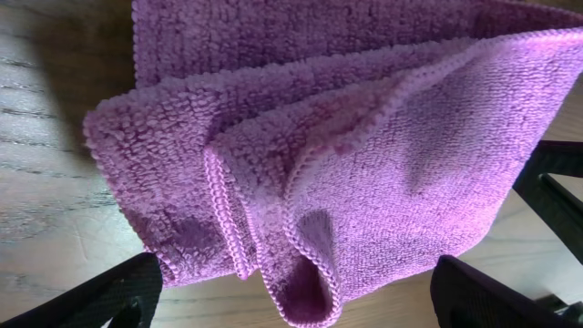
Operator: How big is the sideways gap from the hand to the purple cloth at pixel [235, 169], and which way? Answer in millimeters.
Robot: Left: 15 millimeters.
